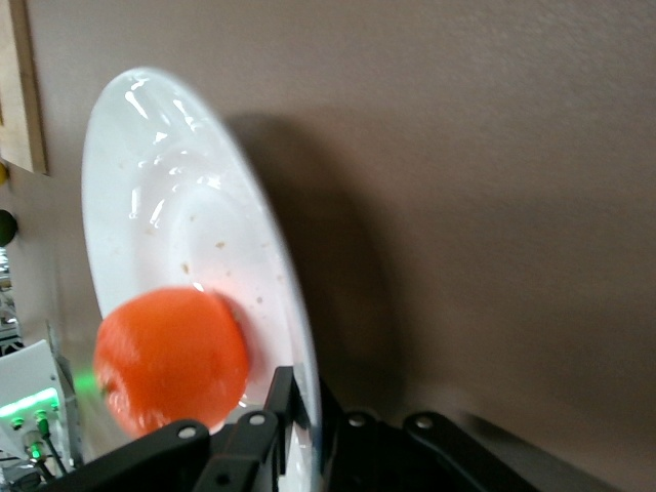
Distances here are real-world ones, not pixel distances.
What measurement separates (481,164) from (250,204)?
0.10 metres

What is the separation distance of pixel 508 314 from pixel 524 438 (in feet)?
0.12

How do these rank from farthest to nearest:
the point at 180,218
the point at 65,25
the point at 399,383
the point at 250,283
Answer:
the point at 65,25 > the point at 180,218 > the point at 250,283 > the point at 399,383

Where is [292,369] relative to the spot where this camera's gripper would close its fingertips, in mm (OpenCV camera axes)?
(-4, -13, -10)

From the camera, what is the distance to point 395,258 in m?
0.14

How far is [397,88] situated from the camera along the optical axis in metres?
0.13

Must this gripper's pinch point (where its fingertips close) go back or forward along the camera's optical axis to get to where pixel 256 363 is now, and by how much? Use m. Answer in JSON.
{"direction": "forward", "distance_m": 0.034}

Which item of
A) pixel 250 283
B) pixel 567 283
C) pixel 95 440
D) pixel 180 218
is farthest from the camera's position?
pixel 95 440

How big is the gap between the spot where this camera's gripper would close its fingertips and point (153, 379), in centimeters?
6.6

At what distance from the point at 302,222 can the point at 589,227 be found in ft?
0.35

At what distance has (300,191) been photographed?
6.60 inches

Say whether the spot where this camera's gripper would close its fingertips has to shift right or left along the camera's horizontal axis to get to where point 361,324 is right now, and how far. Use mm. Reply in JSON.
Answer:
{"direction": "right", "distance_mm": 23}

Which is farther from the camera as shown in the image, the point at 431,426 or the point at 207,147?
the point at 207,147

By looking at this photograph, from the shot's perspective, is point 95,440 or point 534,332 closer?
point 534,332

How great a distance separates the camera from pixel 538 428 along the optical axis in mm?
110

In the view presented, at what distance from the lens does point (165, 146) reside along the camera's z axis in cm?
21.1

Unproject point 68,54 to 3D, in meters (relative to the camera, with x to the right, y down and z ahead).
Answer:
(-0.266, -0.196, 0.399)

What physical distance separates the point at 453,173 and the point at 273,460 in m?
0.10

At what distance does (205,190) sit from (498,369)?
0.16 m

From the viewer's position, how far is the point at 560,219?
10.0 centimetres

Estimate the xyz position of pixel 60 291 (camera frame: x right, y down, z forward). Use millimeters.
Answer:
(-420, 69, 612)

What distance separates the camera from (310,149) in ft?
0.53

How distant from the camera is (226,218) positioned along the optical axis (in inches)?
7.65

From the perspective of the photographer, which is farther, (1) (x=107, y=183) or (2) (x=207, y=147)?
(1) (x=107, y=183)

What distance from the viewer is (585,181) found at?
0.09m

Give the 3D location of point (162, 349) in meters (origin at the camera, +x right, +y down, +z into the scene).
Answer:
(-0.075, 0.045, 0.176)

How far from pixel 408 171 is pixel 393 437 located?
80 millimetres
